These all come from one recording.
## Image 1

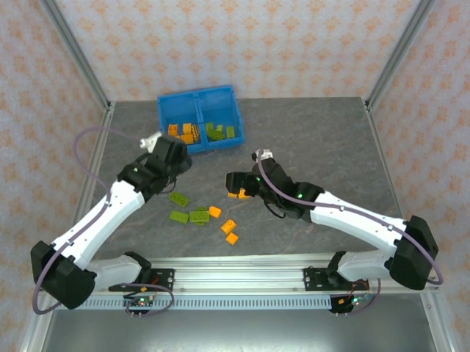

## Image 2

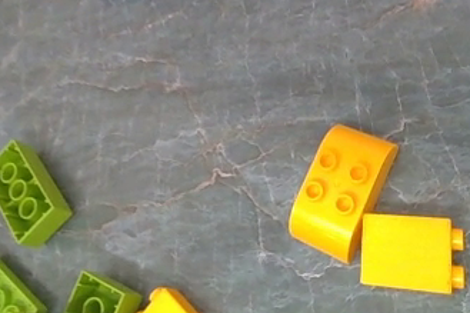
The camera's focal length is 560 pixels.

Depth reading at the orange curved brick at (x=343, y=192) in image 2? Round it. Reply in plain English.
Roughly 26 centimetres.
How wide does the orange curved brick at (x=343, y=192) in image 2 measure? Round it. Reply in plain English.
My estimate is 3 centimetres.
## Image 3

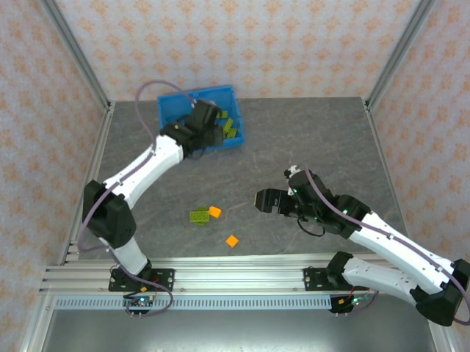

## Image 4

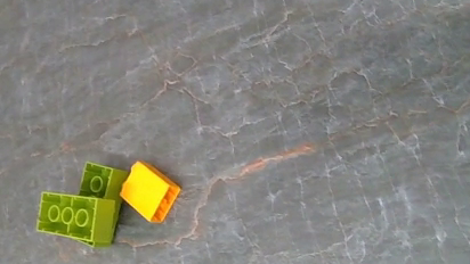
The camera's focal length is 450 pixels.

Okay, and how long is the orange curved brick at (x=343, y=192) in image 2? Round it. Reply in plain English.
I'd guess 6 centimetres.
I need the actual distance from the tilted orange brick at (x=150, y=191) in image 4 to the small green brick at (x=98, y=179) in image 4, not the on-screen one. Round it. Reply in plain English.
Around 5 centimetres, point to point.
